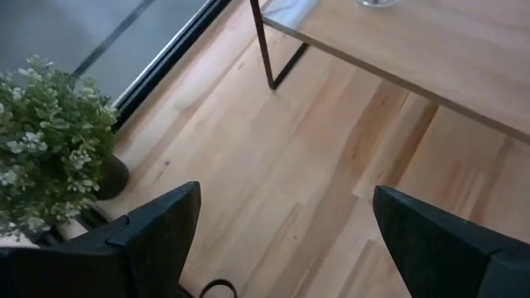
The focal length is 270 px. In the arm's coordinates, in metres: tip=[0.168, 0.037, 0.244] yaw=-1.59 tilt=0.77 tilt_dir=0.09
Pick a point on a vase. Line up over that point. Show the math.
Vase: pixel (113, 185)
Spot straight below the gripper: (296, 246)
Offset right in the image ≈ -0.254 m
Offset up in the image ≈ 0.081 m
Image right, in the arm's axes = (cos(yaw), sin(yaw)) = (cos(-1.59), sin(-1.59)) = (-0.019, -1.000)
Image up, in the arm's axes = (-sin(yaw), cos(yaw)) = (1.000, -0.019)
Move = offset right × image right + offset up × image up = -0.254 × (-0.019, -1.000) + 0.081 × (1.000, -0.019) = (0.086, 0.252) m
New position = tip + move = (0.168, 0.037) + (0.086, 0.252) = (0.254, 0.289) m
Distance to move = √(0.086² + 0.252²) = 0.266 m
Lined up already (within 0.02 m)? 0.266 ≥ 0.02, so no
